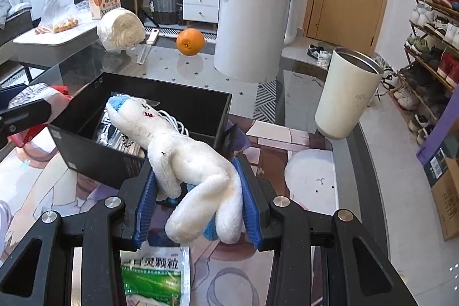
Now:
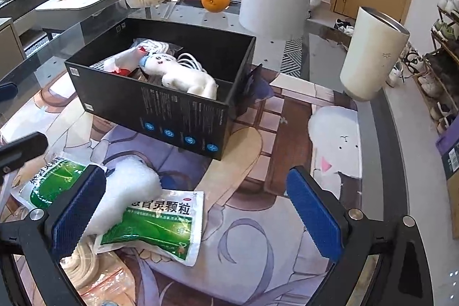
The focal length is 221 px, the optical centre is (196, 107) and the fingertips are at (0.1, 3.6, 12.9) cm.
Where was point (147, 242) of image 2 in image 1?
[142, 295]
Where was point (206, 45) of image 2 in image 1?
[184, 100]
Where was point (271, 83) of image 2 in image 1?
[247, 133]
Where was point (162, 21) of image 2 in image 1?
[138, 77]
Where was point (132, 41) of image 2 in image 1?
[110, 94]
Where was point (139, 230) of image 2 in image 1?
[134, 285]
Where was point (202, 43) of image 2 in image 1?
[179, 99]
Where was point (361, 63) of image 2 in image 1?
[335, 105]
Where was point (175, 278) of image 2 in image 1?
out of view
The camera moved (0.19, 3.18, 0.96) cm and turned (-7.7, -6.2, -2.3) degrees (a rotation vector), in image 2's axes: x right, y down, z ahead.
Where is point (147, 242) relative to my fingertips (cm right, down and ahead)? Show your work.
Same point in image 1: (142, 295)
Lens distortion: too large to triangulate
Depth ≈ 13.6 cm
Right of the camera ≈ -3.6 cm
Down from the camera ≈ 9.8 cm
From the fingertips = (right, down, depth) − fingertips = (-3.6, 9.8, 13.6) − (0.1, 3.6, 12.9) = (-3.7, 6.2, 0.7) cm
Between the fingers? no
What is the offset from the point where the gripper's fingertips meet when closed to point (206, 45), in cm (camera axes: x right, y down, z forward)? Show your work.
Same point in image 1: (184, 100)
Lens distortion: too large to triangulate
Depth ≈ 25.8 cm
Right of the camera ≈ 1.3 cm
Down from the camera ≈ -7.4 cm
From the fingertips = (right, down, depth) − fingertips = (1.3, -7.4, 25.8) − (0.1, 3.6, 12.9) = (1.2, -11.0, 12.9) cm
Between the fingers? no
